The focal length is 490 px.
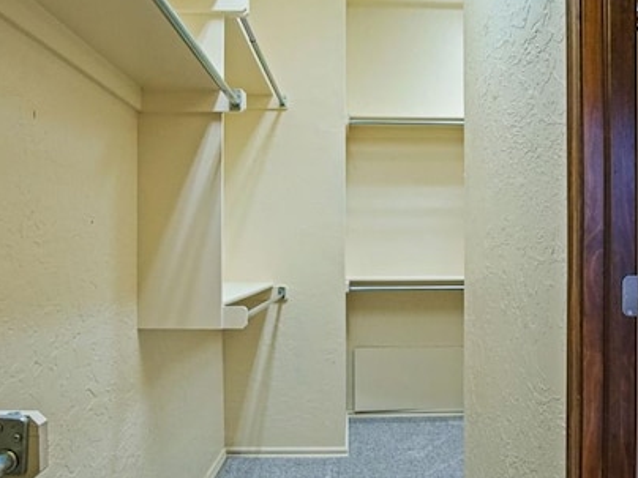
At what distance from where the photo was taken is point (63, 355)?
4.14 ft

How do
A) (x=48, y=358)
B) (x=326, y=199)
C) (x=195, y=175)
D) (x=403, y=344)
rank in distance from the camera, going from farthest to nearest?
1. (x=403, y=344)
2. (x=326, y=199)
3. (x=195, y=175)
4. (x=48, y=358)

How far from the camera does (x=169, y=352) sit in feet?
6.32

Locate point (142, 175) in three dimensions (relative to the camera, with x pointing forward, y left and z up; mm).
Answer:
(1738, 581, 208)

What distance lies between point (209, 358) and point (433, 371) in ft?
4.96

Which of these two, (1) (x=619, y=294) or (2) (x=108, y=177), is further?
(2) (x=108, y=177)

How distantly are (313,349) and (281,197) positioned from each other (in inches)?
33.3

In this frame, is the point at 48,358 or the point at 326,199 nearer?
the point at 48,358

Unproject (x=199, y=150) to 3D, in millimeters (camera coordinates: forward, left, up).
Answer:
(1743, 397, 297)

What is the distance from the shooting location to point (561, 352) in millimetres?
1046

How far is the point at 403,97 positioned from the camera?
332 cm

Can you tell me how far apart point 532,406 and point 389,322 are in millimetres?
2046

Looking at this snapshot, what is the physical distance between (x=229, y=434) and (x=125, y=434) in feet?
4.08

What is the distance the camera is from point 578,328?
981 mm

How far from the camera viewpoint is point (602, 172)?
98 centimetres

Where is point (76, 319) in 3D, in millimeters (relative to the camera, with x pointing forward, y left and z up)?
(1321, 609, -208)

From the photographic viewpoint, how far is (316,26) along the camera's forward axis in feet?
9.00

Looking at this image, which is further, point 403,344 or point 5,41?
point 403,344

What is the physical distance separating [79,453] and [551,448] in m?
1.18

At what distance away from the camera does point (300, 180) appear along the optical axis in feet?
8.93

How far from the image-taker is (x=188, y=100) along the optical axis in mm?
1701

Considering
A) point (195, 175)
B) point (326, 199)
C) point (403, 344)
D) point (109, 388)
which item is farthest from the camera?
point (403, 344)

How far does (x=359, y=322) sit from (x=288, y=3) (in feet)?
6.39
